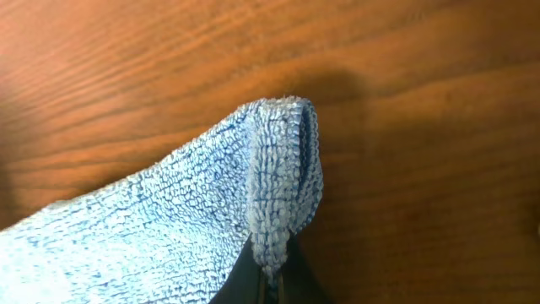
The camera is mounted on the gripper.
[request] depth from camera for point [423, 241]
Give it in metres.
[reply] 0.094 m.
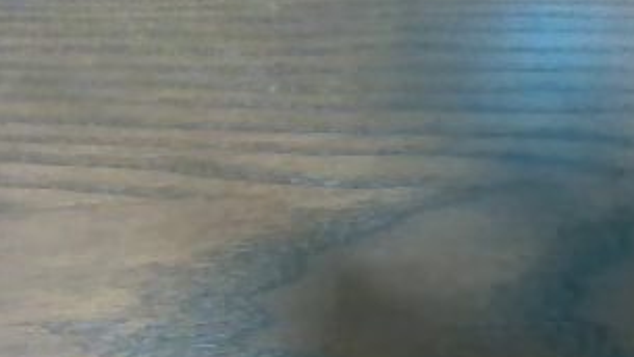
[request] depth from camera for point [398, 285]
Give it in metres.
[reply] 0.185 m.
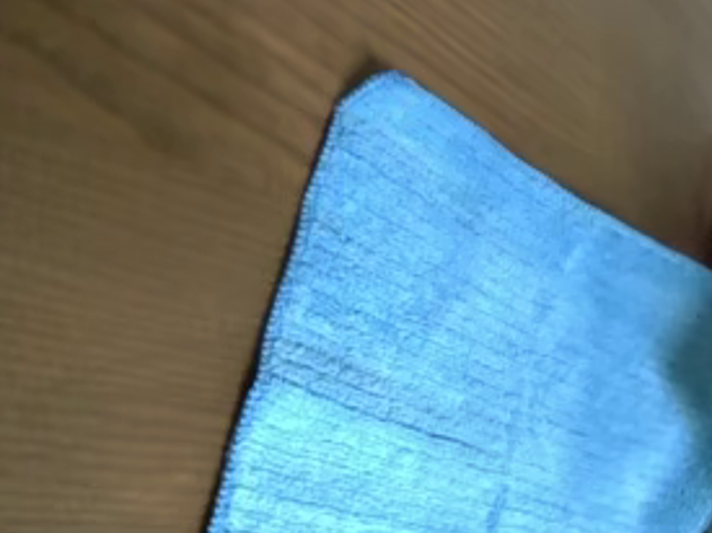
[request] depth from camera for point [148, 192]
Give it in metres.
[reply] 0.258 m.
